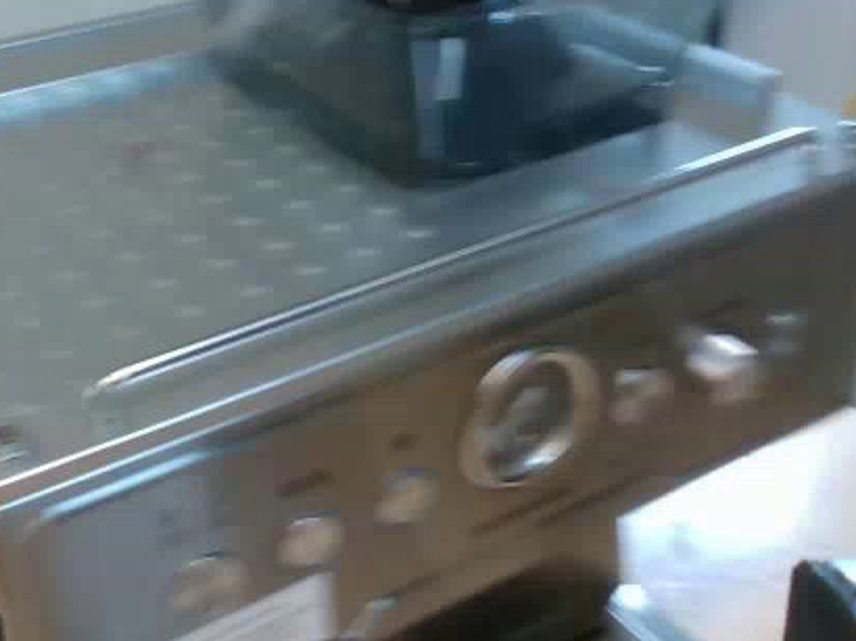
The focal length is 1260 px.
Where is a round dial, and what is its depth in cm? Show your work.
Location: (537, 401)
Edge pixels: (468, 474), (583, 358)
Span in pixels = √((583 - 468)² + (474 - 358)²) = 163 px
Actual span ≈ 4.6 cm
Depth = focal length · actual span / span in pixels = 1260 · 4.6 / 163 = 35.6 cm
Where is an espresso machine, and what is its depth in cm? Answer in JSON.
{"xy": [287, 312], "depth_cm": 31.1}
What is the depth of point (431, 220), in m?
0.368
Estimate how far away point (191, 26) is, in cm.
50.8
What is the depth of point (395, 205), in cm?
37.7
